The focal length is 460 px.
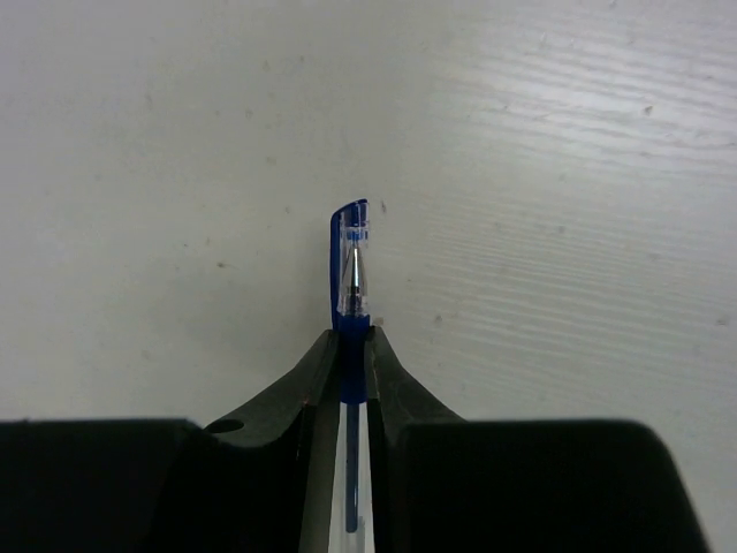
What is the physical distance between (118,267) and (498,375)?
0.17 meters

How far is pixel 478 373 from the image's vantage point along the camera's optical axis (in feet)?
0.60

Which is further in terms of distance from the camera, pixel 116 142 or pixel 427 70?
pixel 116 142

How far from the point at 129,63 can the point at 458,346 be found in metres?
0.18

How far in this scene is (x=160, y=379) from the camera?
0.20 meters

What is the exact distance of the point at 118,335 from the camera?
0.20 m

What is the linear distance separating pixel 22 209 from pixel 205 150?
91 millimetres

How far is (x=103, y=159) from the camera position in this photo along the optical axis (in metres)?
0.19

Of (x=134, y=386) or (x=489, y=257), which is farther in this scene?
(x=134, y=386)

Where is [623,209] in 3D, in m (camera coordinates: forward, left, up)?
(0.167, -0.094, 0.026)

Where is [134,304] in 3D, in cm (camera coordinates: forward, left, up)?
(20.0, 10.4, -1.1)

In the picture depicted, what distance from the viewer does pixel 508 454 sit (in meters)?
0.03

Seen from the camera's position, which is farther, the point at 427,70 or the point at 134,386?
the point at 134,386

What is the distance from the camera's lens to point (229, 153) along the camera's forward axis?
7.24 inches

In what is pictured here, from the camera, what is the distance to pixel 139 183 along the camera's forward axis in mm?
191

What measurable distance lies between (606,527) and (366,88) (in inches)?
6.71

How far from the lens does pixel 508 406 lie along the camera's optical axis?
18.4 cm

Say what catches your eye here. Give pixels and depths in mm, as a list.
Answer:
- bare desk [553, 172]: 169 mm
- blue pen [350, 288]: 166 mm
